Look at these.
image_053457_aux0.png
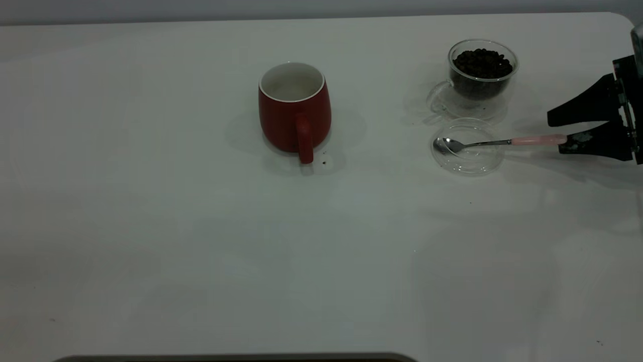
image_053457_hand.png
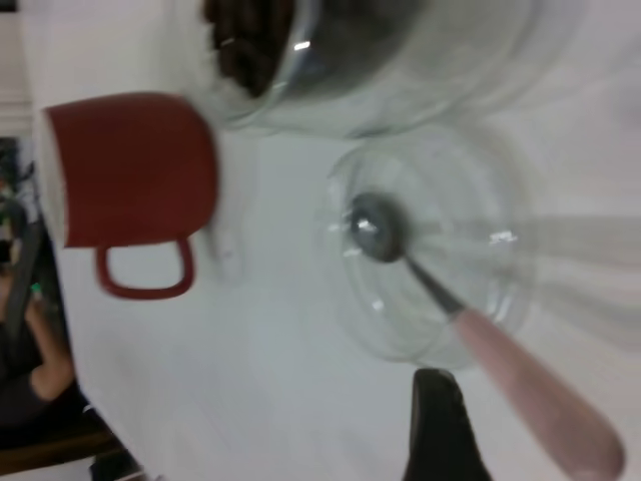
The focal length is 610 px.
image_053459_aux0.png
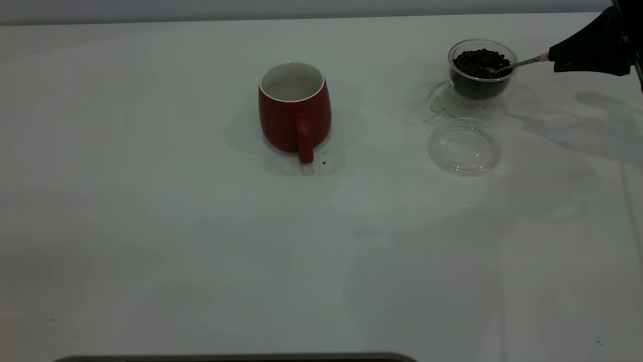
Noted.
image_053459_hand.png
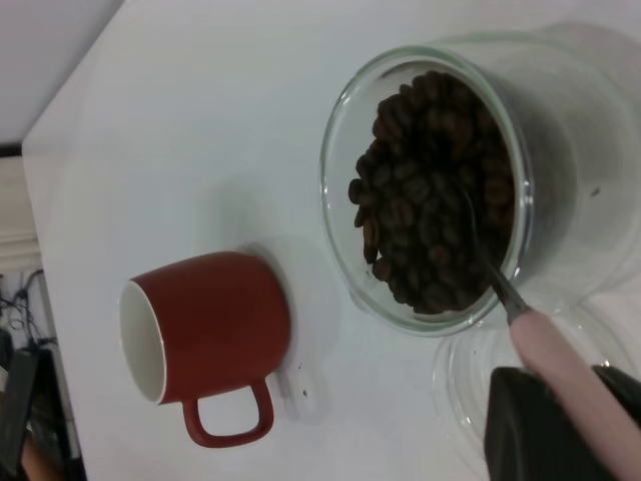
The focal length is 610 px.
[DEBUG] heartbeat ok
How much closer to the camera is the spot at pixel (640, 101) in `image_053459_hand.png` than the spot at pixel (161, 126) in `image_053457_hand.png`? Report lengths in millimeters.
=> 142
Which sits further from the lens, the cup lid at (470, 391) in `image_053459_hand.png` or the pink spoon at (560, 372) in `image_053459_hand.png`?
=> cup lid
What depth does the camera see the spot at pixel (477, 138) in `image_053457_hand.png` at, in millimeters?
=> 190
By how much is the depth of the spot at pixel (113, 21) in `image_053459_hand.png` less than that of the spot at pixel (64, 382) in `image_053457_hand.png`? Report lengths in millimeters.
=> 1347
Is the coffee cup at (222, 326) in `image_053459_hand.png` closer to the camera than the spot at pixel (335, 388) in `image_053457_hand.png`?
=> No.
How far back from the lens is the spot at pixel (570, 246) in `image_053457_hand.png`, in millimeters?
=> 169
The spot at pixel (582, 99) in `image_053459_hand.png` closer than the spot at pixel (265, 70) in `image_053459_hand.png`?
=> Yes.
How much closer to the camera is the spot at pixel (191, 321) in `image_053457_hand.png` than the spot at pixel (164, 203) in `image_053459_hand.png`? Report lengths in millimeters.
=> 75
